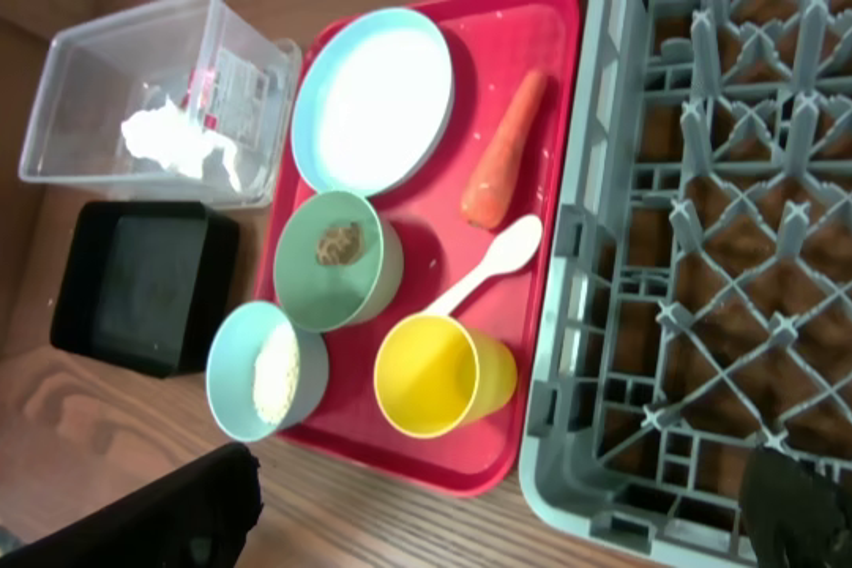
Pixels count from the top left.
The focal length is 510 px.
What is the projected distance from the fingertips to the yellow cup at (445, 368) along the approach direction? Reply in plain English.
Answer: Along where the gripper points, the separation between its tips and the yellow cup at (445, 368) is 9.4 inches.
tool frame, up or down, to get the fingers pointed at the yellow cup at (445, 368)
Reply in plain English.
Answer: In the gripper's own frame, pointing straight at the yellow cup at (445, 368) requires the gripper to move down.
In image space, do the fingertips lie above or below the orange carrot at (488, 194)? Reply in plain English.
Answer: The fingertips appear below the orange carrot at (488, 194) in the picture.
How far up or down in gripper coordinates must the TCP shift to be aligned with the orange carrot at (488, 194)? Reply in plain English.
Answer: In the end effector's frame, the vertical correction needed to align with the orange carrot at (488, 194) is 1.0 inches down.
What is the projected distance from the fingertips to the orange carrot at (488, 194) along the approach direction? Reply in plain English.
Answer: Along where the gripper points, the separation between its tips and the orange carrot at (488, 194) is 11.7 inches.
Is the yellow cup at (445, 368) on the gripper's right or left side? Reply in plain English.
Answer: Relative to the end effector, the yellow cup at (445, 368) falls on the left.
